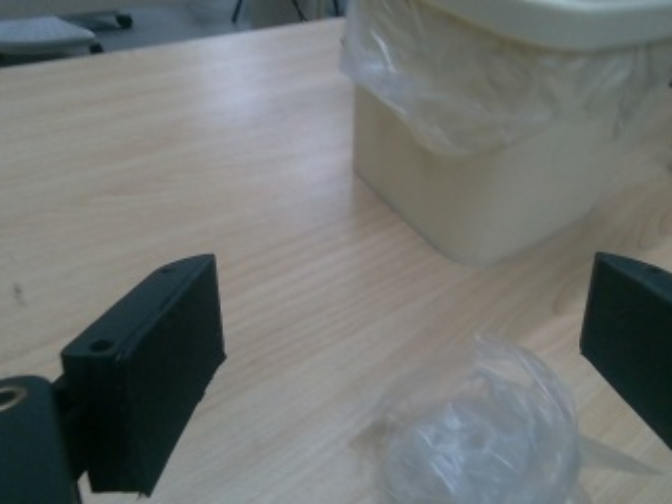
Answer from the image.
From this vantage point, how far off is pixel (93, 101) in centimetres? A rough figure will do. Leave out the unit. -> 40
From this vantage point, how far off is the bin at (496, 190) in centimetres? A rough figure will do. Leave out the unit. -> 24
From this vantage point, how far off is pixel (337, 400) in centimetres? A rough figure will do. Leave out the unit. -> 22
